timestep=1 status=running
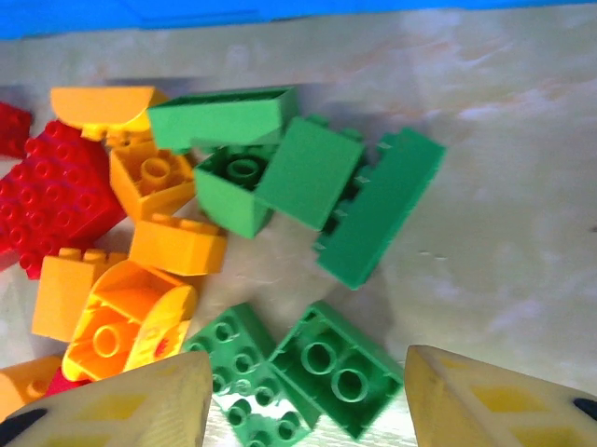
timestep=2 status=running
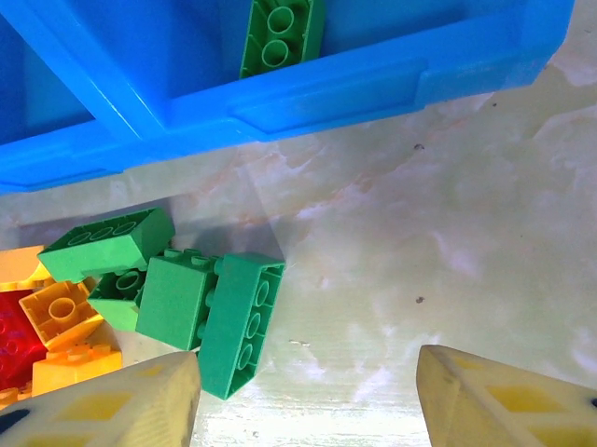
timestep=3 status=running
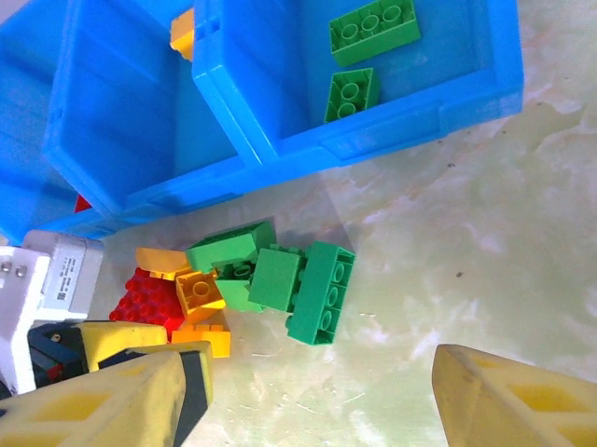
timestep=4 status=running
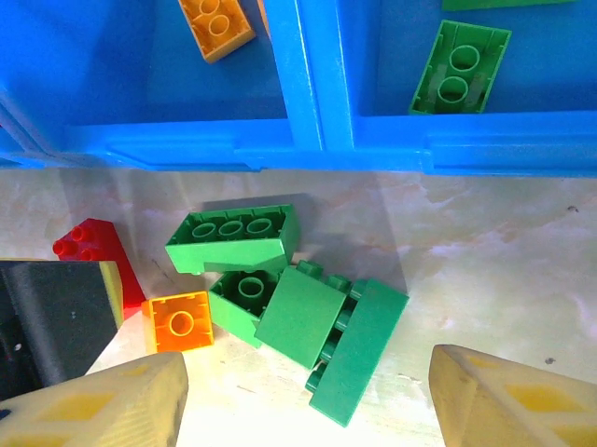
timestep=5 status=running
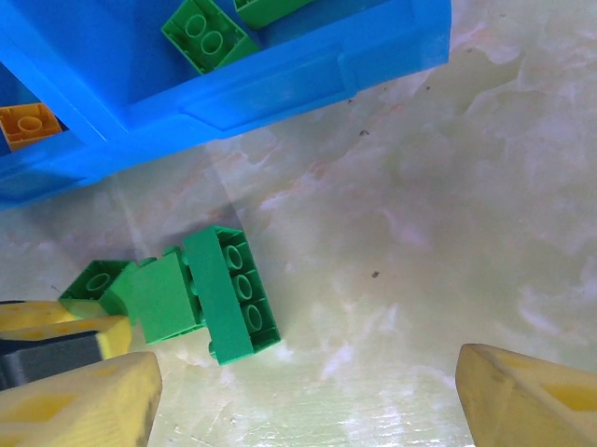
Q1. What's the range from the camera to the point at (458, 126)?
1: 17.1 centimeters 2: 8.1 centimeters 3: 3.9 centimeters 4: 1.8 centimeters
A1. 1

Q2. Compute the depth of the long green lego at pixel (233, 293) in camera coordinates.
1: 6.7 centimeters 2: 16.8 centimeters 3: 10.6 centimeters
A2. 2

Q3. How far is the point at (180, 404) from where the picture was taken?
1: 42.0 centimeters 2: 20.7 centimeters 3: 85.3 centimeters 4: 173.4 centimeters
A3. 2

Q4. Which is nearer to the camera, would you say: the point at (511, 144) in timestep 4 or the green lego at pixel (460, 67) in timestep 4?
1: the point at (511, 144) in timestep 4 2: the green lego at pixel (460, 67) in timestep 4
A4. 1

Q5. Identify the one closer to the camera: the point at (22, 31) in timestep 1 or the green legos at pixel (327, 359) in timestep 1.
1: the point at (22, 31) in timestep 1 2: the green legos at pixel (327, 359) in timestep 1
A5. 2

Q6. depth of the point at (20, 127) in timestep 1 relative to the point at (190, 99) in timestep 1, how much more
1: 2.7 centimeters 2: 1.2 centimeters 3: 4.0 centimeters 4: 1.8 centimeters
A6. 3

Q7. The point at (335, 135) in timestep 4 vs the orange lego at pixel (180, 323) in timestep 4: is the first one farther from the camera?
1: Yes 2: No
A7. 2

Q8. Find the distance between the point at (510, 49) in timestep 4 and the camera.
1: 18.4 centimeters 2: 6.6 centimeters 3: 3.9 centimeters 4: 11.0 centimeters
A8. 1

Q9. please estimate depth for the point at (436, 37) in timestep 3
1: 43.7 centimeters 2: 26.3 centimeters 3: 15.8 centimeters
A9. 2

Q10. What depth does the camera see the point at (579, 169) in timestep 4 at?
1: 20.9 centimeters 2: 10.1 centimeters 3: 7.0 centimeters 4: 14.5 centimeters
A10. 4

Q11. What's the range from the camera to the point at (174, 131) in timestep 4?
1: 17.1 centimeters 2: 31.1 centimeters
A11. 1

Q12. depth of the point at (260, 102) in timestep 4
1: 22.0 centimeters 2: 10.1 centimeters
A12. 1

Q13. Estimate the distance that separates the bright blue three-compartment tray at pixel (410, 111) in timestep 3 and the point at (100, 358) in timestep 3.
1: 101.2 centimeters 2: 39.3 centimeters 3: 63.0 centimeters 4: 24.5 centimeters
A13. 4

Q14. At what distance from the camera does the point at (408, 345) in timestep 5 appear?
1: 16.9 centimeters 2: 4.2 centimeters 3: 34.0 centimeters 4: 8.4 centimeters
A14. 1

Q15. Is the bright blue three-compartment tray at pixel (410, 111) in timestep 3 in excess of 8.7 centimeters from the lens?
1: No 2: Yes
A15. 2

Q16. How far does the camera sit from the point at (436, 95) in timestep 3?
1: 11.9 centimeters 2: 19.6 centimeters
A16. 2

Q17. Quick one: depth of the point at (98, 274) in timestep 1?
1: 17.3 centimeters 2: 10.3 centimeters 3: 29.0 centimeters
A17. 1

